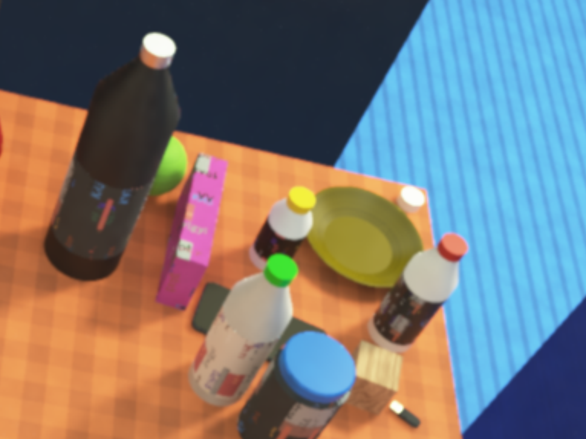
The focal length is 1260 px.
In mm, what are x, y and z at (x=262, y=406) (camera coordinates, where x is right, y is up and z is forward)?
(-30, -186, 1255)

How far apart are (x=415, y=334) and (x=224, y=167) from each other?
0.945ft

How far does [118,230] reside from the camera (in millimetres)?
1313

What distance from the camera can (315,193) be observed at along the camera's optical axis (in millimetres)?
1556

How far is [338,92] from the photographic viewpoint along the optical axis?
196.4cm

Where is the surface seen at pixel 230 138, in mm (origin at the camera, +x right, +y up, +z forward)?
(-101, 130, 2026)

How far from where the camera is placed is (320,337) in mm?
1254

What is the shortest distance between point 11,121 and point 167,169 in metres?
0.204

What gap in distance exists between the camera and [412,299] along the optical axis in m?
1.400

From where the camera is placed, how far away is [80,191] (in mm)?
1277

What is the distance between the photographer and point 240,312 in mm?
1226

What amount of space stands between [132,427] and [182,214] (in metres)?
0.255

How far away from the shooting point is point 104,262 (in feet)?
4.429
